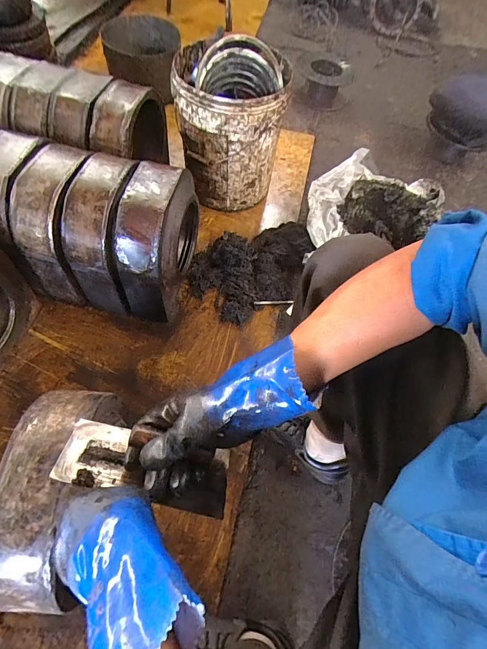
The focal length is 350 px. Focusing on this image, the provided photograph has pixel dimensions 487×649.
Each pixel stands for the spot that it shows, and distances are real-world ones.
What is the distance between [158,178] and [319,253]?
44.3cm

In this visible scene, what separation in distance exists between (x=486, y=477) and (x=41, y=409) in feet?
1.71

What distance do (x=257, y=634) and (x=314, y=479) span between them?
0.930ft

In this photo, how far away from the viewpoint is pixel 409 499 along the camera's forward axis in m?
0.32

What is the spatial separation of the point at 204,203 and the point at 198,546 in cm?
91.3

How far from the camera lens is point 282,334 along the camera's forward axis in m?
0.90

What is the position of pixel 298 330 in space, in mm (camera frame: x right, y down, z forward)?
(59, 7, 372)

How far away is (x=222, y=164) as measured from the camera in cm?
94.5

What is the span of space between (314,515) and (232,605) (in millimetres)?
218

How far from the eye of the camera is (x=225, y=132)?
866 millimetres

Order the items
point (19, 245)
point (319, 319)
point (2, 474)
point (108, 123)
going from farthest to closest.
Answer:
point (108, 123) > point (19, 245) > point (2, 474) > point (319, 319)

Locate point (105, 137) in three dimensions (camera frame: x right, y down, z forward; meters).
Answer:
(-0.327, -0.442, 0.818)

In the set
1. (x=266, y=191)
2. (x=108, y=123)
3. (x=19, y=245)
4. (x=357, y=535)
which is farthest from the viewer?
(x=266, y=191)

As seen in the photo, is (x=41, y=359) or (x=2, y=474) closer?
(x=2, y=474)

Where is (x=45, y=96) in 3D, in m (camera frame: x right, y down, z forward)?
(-0.459, -0.529, 0.802)

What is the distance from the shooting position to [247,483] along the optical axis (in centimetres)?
72.2

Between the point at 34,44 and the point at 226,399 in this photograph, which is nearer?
the point at 226,399

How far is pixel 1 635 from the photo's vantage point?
58.1 cm

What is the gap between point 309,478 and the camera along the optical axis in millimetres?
742

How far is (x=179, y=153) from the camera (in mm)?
1210

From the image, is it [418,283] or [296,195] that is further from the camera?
[296,195]

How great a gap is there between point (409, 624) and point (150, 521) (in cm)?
20.9

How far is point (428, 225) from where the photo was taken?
0.96m
